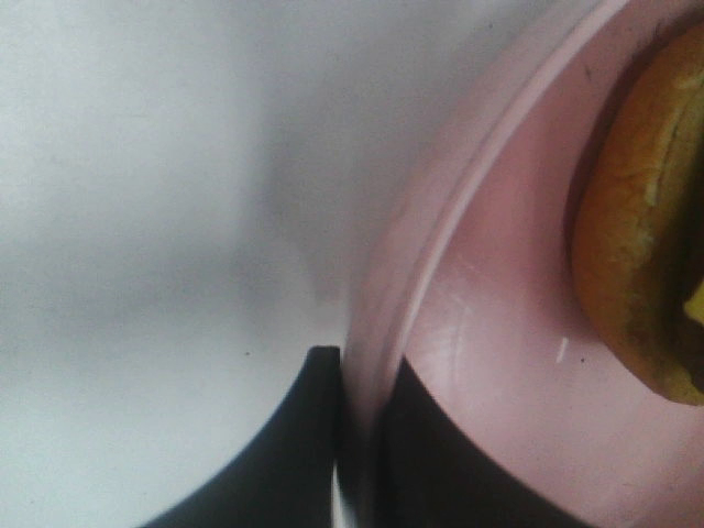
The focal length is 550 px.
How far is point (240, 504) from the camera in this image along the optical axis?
0.063 m

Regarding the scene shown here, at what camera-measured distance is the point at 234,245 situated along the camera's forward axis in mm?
130

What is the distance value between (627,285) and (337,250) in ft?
0.216

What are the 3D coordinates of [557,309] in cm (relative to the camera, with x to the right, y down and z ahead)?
(5.0, 1.6, 13.4)

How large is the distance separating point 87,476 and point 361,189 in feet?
0.322

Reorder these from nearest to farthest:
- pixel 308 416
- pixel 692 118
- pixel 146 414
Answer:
pixel 308 416 < pixel 692 118 < pixel 146 414

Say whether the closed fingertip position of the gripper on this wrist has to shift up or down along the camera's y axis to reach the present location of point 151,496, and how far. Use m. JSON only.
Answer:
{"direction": "down", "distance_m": 0.035}

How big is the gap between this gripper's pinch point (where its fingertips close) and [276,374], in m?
0.032

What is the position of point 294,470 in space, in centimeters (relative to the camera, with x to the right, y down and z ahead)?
(-0.7, 2.9, 7.1)

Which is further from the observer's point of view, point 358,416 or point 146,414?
point 146,414

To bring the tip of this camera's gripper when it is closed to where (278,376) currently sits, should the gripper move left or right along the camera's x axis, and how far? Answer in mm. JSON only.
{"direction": "left", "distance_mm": 20}

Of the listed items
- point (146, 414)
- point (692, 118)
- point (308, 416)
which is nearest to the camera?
point (308, 416)

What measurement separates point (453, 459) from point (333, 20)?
92 mm

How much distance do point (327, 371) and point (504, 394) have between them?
55mm

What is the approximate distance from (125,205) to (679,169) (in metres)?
0.116

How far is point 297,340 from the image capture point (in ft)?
0.472

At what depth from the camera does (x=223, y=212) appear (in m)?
0.126

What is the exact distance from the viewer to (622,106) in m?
0.121

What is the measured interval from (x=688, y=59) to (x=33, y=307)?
5.78 inches

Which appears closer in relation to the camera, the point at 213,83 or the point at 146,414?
the point at 213,83

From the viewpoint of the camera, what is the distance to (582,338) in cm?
14.0

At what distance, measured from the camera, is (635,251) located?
11.5 centimetres

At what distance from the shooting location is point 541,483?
0.149 m

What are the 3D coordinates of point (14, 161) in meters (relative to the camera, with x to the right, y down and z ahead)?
(-0.066, -0.016, 0.109)

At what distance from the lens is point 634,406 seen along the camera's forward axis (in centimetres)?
15.5

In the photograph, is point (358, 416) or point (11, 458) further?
point (11, 458)

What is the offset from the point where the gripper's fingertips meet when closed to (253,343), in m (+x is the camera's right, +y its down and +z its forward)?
(-0.025, -0.005, 0.019)
